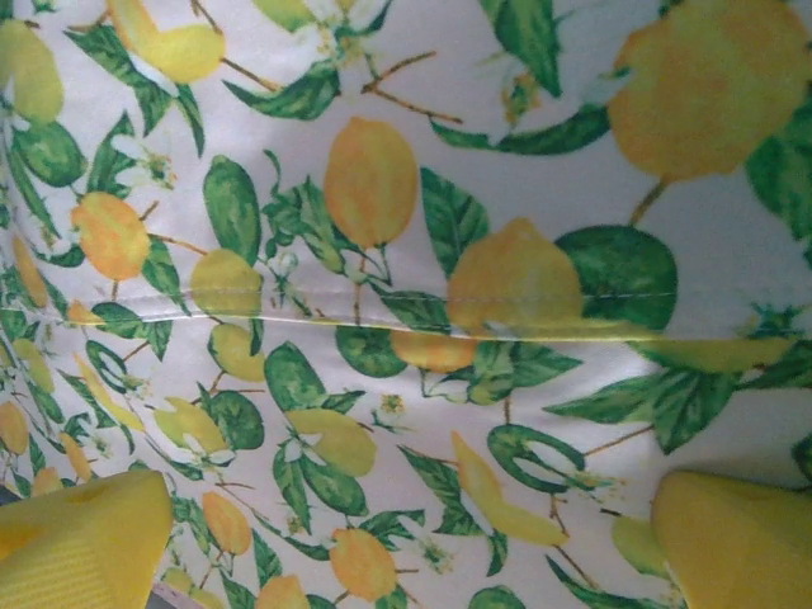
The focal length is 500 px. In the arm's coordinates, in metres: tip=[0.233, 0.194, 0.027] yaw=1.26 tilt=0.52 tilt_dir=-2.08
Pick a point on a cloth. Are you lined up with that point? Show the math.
Cloth: pixel (415, 275)
Going straight down, the gripper lands at: (455, 443)
Error right in the picture ≈ -0.009 m
Error up in the picture ≈ 0.037 m
Picture right, in the arm's axes = (cos(yaw), sin(yaw)) = (cos(1.26), sin(1.26)) = (0.306, 0.952)
Picture up, in the arm's axes = (-sin(yaw), cos(yaw)) = (-0.952, 0.306)
Move = error right × picture right + error up × picture up = -0.009 × (0.306, 0.952) + 0.037 × (-0.952, 0.306) = (-0.038, 0.003) m
Target = tip + move = (0.233, 0.194) + (-0.038, 0.003) = (0.195, 0.197) m
Length of the move = √((-0.038)² + 0.003²) = 0.038 m
Lined up (within 0.02 m)? 0.038 ≥ 0.02, so no
